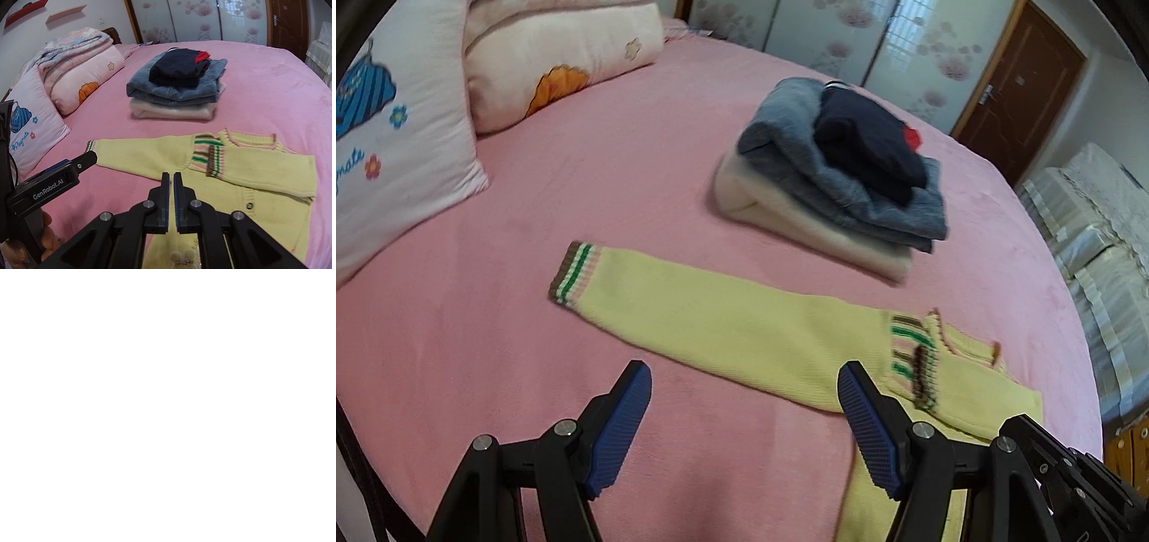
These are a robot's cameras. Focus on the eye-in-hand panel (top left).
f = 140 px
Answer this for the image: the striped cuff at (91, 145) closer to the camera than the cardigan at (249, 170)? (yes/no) No
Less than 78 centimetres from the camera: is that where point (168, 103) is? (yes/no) Yes
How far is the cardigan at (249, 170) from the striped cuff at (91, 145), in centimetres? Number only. 44.0
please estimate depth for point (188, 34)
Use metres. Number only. 1.690
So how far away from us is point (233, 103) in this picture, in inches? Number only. 16.0
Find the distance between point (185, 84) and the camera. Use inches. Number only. 14.0
